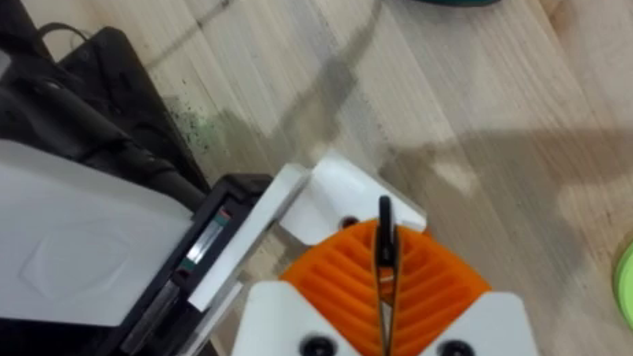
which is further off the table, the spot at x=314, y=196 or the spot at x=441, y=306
It's the spot at x=441, y=306.
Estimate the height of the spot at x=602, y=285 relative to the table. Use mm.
Its height is 0 mm.
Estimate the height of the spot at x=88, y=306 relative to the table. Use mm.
It's 219 mm up.
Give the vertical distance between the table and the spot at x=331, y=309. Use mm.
Its height is 276 mm.
